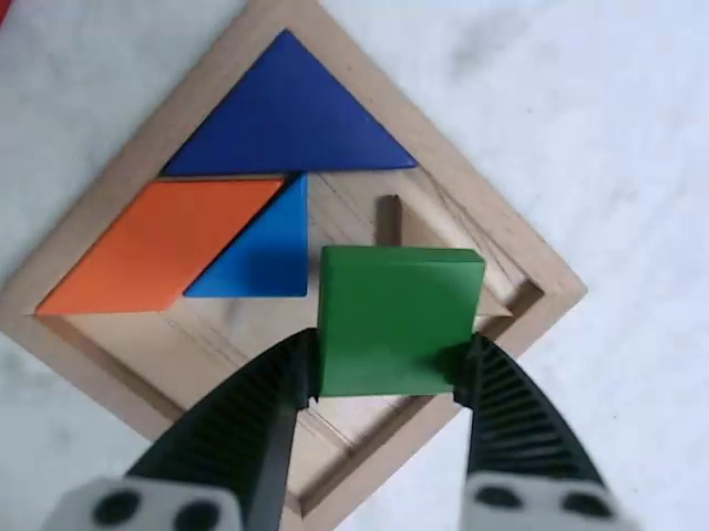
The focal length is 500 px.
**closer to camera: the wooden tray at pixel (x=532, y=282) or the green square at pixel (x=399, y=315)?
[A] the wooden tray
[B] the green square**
B

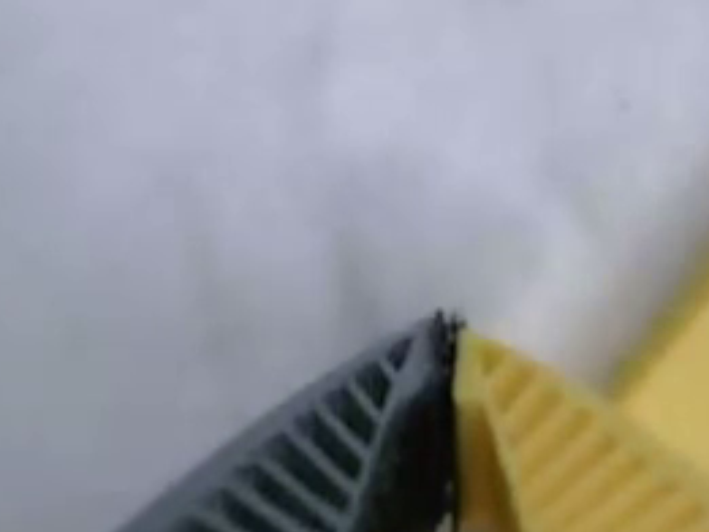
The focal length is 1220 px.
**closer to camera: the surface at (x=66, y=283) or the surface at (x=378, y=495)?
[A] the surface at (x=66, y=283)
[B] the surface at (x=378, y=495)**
B

